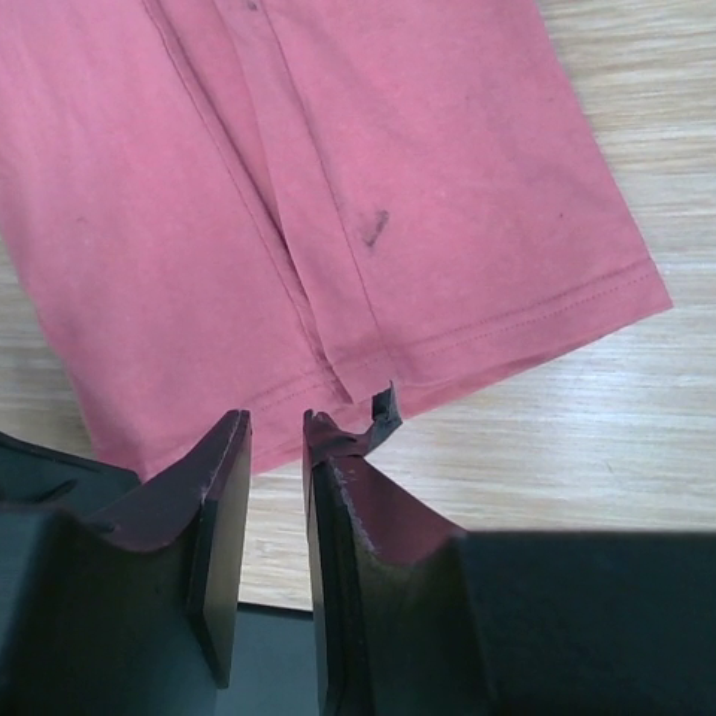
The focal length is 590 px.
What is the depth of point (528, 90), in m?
0.236
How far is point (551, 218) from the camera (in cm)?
24.0
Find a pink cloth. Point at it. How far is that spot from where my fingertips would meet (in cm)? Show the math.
Where the fingertips would meet: pixel (273, 428), depth ~ 14.9 cm
Pink cloth: pixel (270, 208), depth ~ 26.9 cm
Ahead = object depth - fingertip depth = 26.9 - 14.9 = 12.0 cm
Right of the fingertips ~ -0.3 cm
Down from the fingertips ~ -8.7 cm
Straight-line distance = sqrt(ahead**2 + right**2 + down**2) = sqrt(12.0**2 + (-0.3)**2 + (-8.7)**2) = 14.8 cm
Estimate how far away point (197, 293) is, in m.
0.282
